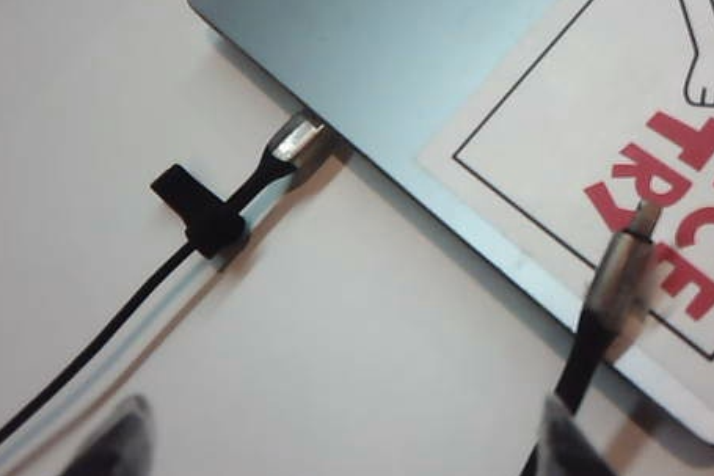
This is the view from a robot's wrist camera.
the red-lettered sticker located at (675, 162) left-right relation to gripper ... Right
the red-lettered sticker located at (675, 162) distance to camera ... 15.7cm
